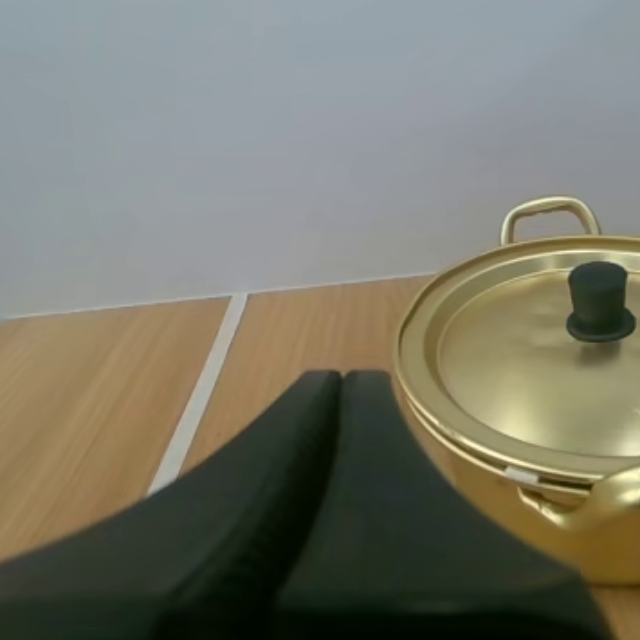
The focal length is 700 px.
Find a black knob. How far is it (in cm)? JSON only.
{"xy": [601, 305], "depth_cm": 27.6}
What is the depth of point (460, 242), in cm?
50.2
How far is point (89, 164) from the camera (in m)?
0.47
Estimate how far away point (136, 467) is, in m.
0.35
